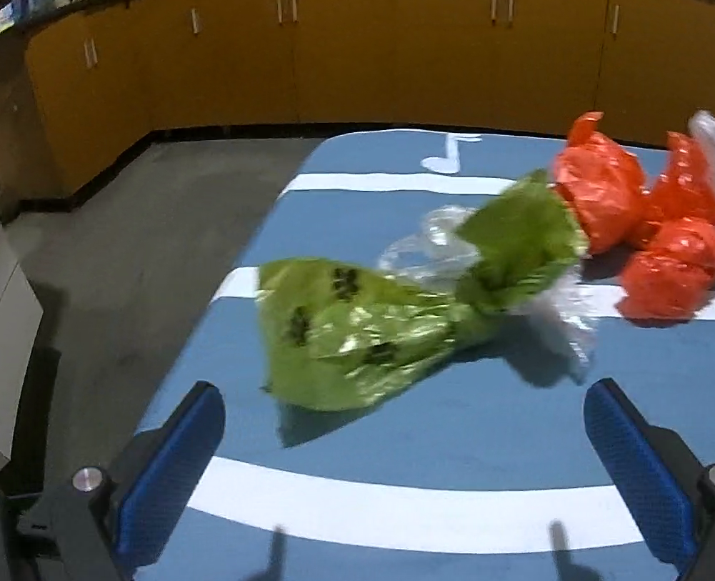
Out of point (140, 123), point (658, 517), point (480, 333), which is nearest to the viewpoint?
point (658, 517)

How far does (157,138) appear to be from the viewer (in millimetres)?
1884

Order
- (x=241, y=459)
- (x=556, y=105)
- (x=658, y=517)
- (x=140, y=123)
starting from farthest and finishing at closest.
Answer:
1. (x=140, y=123)
2. (x=556, y=105)
3. (x=241, y=459)
4. (x=658, y=517)

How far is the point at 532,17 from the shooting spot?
3.922 ft

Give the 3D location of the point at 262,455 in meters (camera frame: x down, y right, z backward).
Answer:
(0.073, -0.043, -0.182)

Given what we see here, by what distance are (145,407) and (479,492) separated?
83.3cm

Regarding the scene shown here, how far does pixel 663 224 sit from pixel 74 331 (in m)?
1.23

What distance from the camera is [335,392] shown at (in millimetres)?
190

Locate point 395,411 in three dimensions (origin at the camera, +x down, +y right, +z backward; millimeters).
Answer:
(56, 17, -195)

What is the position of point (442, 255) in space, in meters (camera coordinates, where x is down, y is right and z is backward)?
(-0.018, 0.045, -0.228)

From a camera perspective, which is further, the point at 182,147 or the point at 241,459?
the point at 182,147

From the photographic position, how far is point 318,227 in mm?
314

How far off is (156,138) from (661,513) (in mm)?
2242

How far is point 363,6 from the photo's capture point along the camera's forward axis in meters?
1.30

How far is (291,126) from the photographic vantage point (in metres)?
1.75

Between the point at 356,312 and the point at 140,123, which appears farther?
the point at 140,123

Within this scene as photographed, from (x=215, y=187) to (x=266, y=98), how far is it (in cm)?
44.6

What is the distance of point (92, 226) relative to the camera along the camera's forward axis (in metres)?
1.37

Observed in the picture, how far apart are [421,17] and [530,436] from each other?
1.51 metres

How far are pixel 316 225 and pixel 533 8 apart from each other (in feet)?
4.55

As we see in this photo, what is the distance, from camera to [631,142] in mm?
1403

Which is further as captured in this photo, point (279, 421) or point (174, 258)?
point (174, 258)

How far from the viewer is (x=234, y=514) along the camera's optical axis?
16.0cm
